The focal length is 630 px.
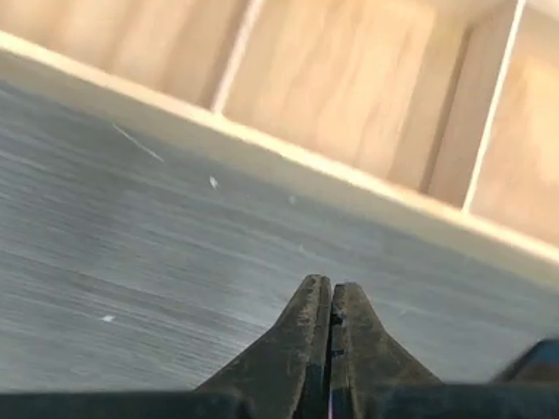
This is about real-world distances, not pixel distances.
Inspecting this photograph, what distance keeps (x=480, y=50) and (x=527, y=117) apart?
5.0 centimetres

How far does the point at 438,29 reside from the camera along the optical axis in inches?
12.36

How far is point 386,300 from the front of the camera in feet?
0.96

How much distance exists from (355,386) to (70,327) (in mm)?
204

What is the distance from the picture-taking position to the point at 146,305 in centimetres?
27.1

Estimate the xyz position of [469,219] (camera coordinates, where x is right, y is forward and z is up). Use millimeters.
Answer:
(79, 254, -4)

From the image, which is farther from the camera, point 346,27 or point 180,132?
point 346,27

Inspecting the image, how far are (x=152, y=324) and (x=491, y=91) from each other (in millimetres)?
177

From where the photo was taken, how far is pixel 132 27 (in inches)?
11.10

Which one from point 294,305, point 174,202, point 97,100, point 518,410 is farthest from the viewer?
point 174,202

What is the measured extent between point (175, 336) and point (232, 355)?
2.6 centimetres

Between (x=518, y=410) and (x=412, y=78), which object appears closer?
(x=518, y=410)

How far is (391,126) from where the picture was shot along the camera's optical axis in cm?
30.2

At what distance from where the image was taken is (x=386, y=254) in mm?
296

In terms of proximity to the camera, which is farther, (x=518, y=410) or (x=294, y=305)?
(x=294, y=305)

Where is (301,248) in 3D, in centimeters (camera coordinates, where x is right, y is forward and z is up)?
(1.1, 28.8, -1.8)

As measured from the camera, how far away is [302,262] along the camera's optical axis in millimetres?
287

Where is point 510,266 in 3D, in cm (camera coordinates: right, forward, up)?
(11.3, 29.7, -2.8)

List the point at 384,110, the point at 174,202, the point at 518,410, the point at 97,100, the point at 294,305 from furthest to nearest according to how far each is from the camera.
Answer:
the point at 384,110 > the point at 174,202 > the point at 97,100 > the point at 294,305 > the point at 518,410

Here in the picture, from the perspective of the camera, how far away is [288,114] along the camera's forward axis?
0.29 m

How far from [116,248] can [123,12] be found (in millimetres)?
103

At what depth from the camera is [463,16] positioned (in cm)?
30.8

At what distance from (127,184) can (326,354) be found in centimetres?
19.3
